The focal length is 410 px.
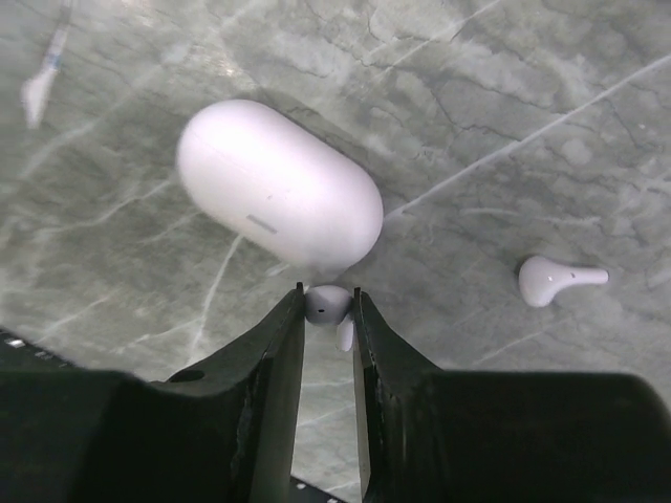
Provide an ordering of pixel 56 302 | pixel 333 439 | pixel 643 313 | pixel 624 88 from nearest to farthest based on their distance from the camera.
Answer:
pixel 624 88 < pixel 643 313 < pixel 56 302 < pixel 333 439

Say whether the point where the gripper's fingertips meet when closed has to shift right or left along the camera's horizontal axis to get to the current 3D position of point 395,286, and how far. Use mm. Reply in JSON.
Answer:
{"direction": "right", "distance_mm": 26}

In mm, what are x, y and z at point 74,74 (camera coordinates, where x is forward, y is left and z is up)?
(132, 87, 56)

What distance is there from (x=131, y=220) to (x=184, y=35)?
7.1 cm

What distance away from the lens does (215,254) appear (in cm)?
16.0

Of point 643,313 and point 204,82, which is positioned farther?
point 643,313

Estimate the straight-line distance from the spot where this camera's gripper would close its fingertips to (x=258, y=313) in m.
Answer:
0.038

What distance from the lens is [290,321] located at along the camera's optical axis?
113 mm

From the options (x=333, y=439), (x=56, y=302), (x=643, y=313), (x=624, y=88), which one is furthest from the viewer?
(x=333, y=439)

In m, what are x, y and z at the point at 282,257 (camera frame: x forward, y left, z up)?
(0.134, 0.020, -0.003)

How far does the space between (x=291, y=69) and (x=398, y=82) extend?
0.033m

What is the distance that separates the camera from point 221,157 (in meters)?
0.117

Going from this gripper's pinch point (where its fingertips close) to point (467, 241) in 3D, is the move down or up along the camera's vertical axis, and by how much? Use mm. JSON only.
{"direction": "up", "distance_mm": 21}

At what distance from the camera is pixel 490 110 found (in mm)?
127

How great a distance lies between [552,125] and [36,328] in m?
0.227

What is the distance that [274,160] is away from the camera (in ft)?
0.383

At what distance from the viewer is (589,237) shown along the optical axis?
0.471 ft

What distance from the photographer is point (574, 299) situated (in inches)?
6.13

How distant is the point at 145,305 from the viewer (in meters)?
0.175

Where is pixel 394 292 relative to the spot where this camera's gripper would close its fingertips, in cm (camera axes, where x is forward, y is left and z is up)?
(1.2, -2.5, 0.1)

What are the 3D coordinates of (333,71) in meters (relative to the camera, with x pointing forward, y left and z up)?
(0.125, 0.003, 0.054)

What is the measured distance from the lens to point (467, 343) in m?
0.170

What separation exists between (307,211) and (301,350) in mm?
46

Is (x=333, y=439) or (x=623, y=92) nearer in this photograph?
(x=623, y=92)

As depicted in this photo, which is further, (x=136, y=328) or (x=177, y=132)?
(x=136, y=328)

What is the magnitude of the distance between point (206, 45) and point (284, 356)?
9.6cm

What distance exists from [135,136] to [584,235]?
0.159 meters
